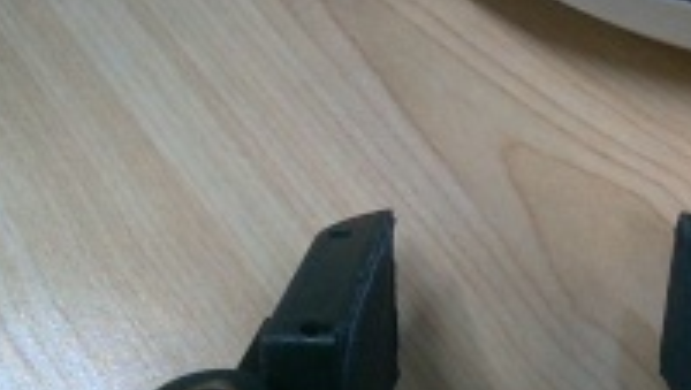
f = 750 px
[INFO] viewer distance to point (447,232) (cm): 12
[INFO] camera depth of point (233,101) (cm): 14
[INFO] extra camera distance point (53,5) compared to point (554,184) (cm): 4
